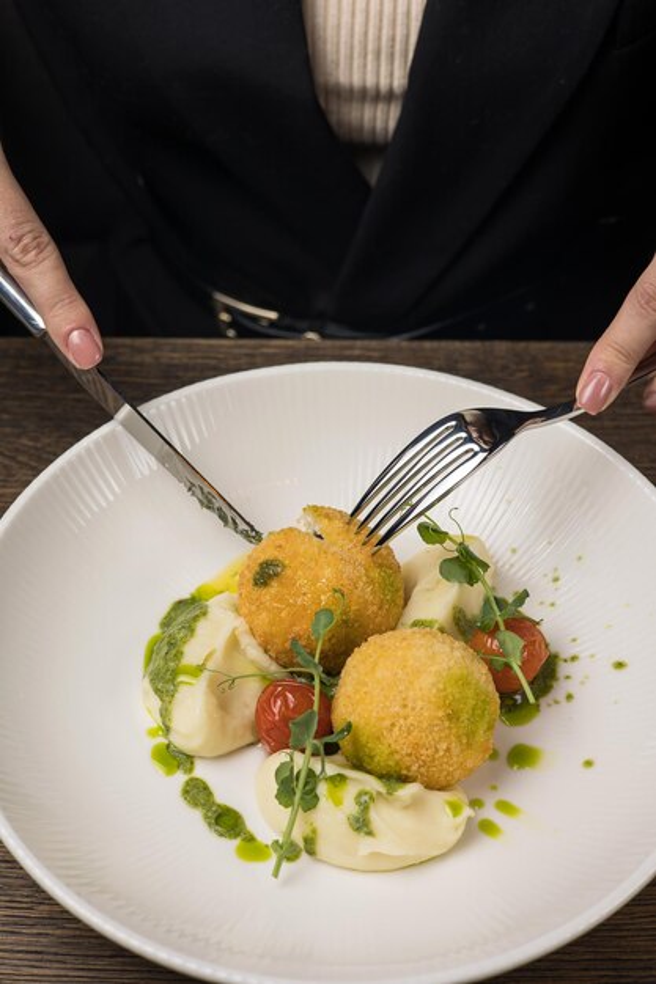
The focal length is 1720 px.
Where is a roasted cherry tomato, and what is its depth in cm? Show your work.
Position in the image: (529, 653)
Opposite edges: (488, 664), (545, 638)
Apparent size = √((545 - 488)² + (664 - 638)²) = 63 px
True size ≈ 2.3 cm
Depth = focal length · true size / apparent size = 1720 · 2.3 / 63 = 62.8 cm
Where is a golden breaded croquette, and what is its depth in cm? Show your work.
Position in the image: (316, 587)
Opposite edges: (239, 599), (401, 577)
Apparent size = √((401 - 239)² + (599 - 577)²) = 163 px
True size ≈ 6.2 cm
Depth = focal length · true size / apparent size = 1720 · 6.2 / 163 = 65.4 cm
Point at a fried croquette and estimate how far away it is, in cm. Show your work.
Position in the image: (417, 708)
Opposite edges: (343, 670), (491, 745)
Apparent size = √((491 - 343)² + (745 - 670)²) = 166 px
True size ≈ 5.8 cm
Depth = focal length · true size / apparent size = 1720 · 5.8 / 166 = 60.1 cm
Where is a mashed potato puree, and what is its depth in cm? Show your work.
Position in the image: (367, 818)
Opposite edges: (258, 799), (461, 833)
Apparent size = √((461 - 258)² + (833 - 799)²) = 206 px
True size ≈ 7.0 cm
Depth = focal length · true size / apparent size = 1720 · 7.0 / 206 = 58.4 cm
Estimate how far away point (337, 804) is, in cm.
58.7
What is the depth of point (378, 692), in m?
0.605
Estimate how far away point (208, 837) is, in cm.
60.5
